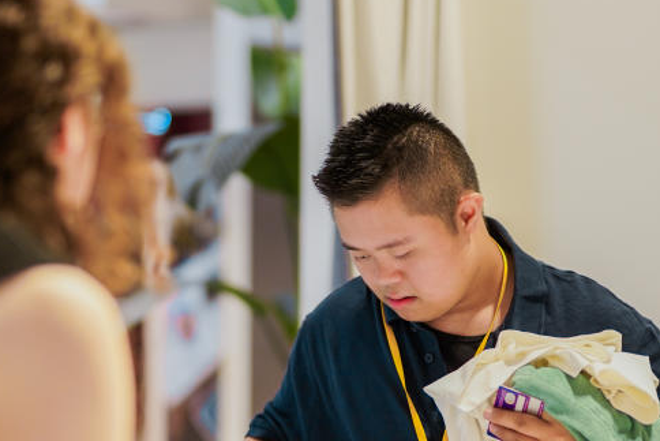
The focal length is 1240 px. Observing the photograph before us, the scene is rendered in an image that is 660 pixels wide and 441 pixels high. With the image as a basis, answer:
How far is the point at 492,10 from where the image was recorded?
130 inches

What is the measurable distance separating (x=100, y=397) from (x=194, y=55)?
7141mm

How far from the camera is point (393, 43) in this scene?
10.6 ft

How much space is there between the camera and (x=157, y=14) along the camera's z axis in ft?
25.4

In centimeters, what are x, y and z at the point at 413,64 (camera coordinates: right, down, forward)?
(21, -39, 321)

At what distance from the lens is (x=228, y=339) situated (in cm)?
702

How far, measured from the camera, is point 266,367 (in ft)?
23.4

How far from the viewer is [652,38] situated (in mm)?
3051

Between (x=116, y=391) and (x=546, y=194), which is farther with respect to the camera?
(x=546, y=194)

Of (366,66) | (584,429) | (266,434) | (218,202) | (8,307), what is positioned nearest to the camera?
(8,307)

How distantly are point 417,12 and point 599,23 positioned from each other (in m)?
0.45

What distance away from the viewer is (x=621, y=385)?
5.72ft

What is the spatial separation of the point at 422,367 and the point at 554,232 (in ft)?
3.07

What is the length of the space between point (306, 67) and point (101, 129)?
223 cm

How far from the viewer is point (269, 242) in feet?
23.5

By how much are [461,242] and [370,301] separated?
0.25 metres

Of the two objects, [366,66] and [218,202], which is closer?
[366,66]

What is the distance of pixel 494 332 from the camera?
2351mm

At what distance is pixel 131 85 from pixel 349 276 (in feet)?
6.96

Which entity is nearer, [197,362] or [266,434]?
[266,434]

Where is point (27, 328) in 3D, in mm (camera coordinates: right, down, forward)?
(-207, 74, 844)

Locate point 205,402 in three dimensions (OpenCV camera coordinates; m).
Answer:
(-0.73, 1.06, 7.23)

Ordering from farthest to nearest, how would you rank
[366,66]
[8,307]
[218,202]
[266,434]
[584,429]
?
[218,202] > [366,66] > [266,434] > [584,429] > [8,307]
